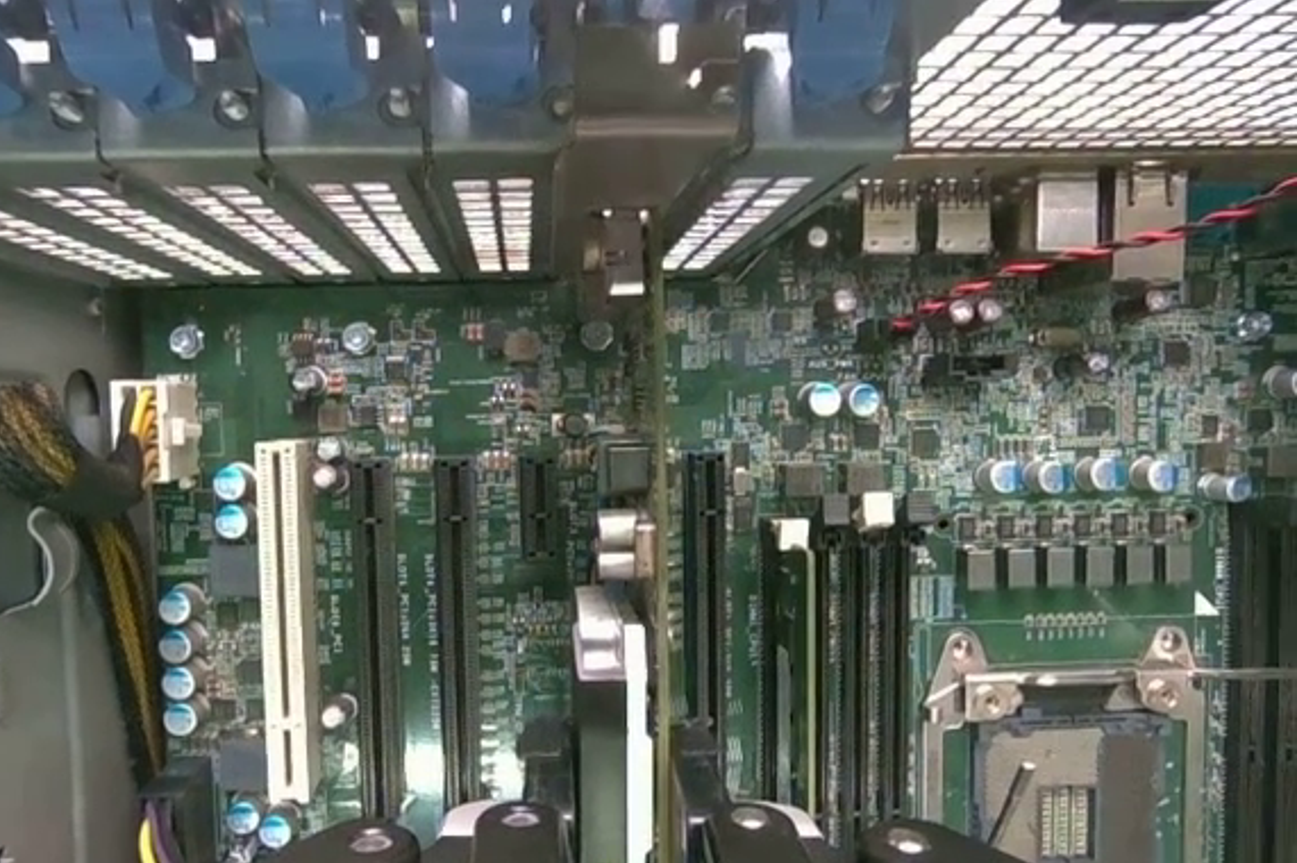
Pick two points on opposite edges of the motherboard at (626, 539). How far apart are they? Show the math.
Actual span: about 27.7 cm
Edges: (155, 513), (1234, 573)
Span in pixels = sqrt((1234 - 155)^2 + (573 - 513)^2) = 1081 px
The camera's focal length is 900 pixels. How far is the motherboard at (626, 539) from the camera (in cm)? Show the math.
Depth = focal length * actual span / span in pixels = 900 * 27.7 / 1081 = 23.1 cm
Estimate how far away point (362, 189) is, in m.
0.129
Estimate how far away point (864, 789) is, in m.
0.228
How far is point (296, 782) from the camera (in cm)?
21.1
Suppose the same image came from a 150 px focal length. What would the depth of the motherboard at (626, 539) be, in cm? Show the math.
Depth = focal length * actual span / span in pixels = 150 * 27.7 / 1081 = 3.8 cm
